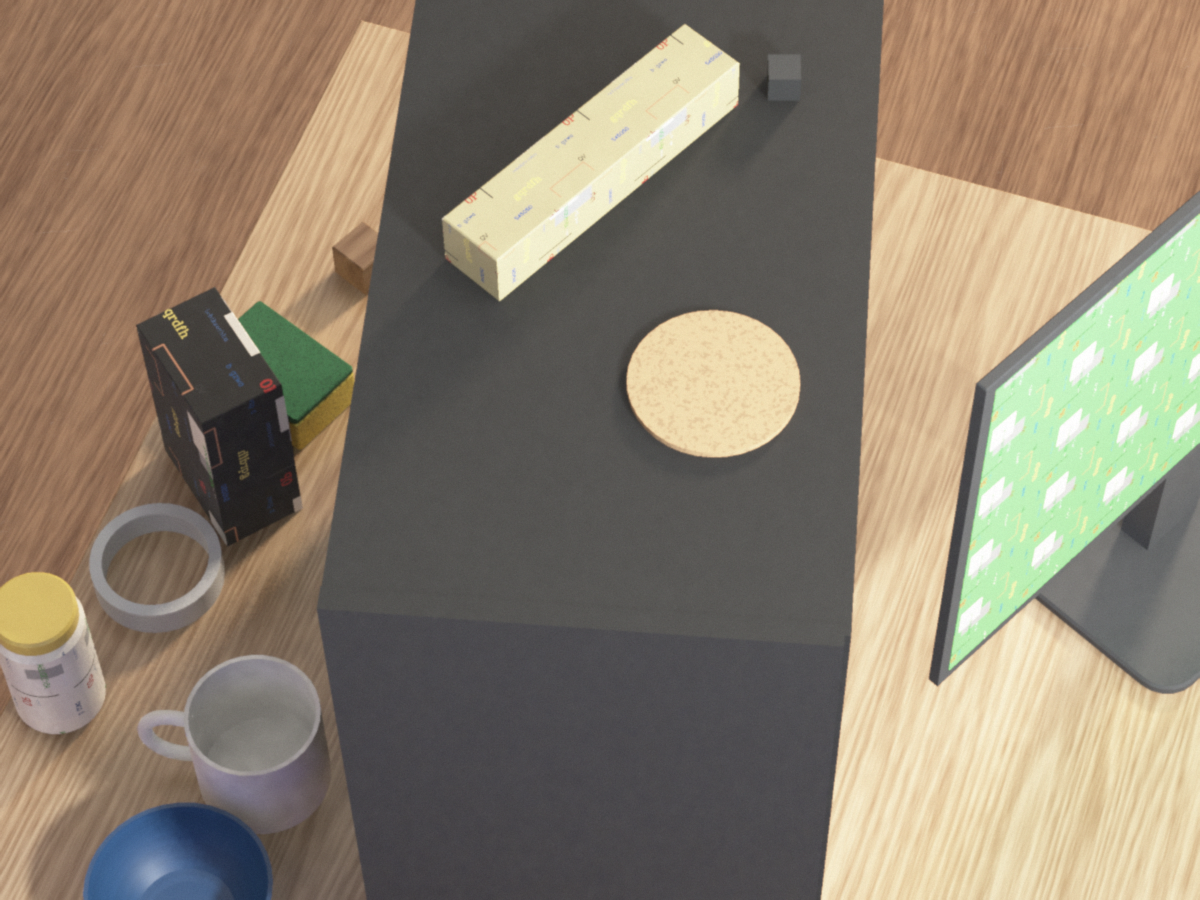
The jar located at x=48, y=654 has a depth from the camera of 2.1m.
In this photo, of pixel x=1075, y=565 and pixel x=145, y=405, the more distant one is pixel x=145, y=405.
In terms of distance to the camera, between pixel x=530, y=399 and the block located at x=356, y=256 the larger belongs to the block located at x=356, y=256.
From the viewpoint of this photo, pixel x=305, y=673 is 2.2m away.
